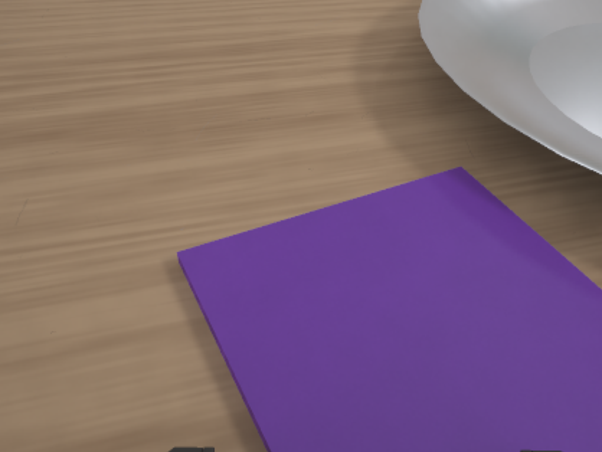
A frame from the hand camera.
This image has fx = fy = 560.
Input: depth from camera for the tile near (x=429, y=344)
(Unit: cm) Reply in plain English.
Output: About 14.1 cm.
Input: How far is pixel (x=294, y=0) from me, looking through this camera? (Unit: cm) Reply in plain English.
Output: Around 32.0 cm.
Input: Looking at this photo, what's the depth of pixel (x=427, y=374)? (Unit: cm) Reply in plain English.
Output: That's 13.5 cm.
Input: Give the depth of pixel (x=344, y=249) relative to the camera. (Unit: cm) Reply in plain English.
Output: The camera is 16.6 cm from pixel (x=344, y=249).
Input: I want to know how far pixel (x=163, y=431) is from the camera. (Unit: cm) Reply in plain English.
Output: The camera is 12.7 cm from pixel (x=163, y=431).
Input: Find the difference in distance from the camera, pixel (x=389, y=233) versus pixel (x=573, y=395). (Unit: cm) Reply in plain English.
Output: 4.0 cm, approximately.
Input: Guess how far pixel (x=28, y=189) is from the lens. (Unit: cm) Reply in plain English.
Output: I'd estimate 18.9 cm.
